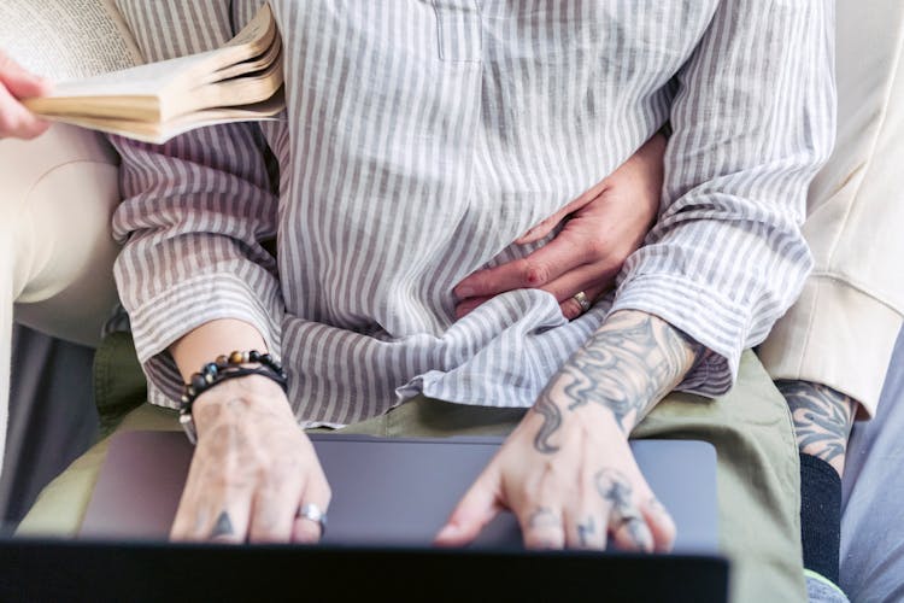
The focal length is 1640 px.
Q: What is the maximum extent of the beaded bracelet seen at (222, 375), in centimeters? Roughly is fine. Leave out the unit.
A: 6
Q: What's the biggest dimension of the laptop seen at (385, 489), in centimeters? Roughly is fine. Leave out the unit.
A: 35
